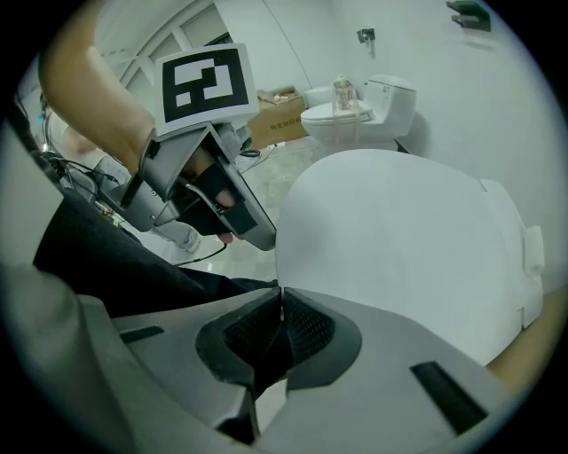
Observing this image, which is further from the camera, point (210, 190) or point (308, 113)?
point (308, 113)

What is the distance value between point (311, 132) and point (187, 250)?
1265 mm

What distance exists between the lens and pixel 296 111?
1.20 m

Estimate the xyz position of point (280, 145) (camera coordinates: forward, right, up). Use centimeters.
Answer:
(147.0, -5.0, 93.6)

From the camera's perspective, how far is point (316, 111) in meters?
0.71

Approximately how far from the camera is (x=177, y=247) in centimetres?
102.1

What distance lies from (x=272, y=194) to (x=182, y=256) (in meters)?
0.92

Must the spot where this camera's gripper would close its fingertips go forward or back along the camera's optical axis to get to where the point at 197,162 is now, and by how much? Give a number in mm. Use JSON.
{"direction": "back", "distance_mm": 25}

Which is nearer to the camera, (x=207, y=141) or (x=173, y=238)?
(x=207, y=141)

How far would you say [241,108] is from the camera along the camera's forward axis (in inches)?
2.57

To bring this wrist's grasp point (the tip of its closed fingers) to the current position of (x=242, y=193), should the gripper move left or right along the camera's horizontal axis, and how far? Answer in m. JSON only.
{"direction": "left", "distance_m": 0.024}

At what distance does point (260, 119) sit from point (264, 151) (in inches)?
14.62

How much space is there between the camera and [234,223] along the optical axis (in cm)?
10.8

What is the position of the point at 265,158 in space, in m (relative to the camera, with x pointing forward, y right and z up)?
(1.393, -0.204, 0.731)

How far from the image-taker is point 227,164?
0.274 ft

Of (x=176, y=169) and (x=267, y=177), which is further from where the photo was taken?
(x=267, y=177)

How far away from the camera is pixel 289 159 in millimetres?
1253

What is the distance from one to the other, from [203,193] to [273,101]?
1.67 meters

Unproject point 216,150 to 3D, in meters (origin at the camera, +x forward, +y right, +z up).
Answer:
(0.078, -0.045, 0.050)

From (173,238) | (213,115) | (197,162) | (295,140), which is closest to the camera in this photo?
(213,115)

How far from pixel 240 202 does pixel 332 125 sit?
849 mm

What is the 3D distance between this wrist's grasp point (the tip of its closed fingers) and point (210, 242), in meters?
1.00

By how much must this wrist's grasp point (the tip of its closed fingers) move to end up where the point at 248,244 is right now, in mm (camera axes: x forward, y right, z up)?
(743, -228, -79)

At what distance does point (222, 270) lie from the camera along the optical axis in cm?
80.6

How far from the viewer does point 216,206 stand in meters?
0.10

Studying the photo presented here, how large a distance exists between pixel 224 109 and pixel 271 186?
3.494 feet

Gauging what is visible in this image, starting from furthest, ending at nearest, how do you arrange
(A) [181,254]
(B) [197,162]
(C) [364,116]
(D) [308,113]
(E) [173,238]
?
(A) [181,254], (E) [173,238], (D) [308,113], (C) [364,116], (B) [197,162]
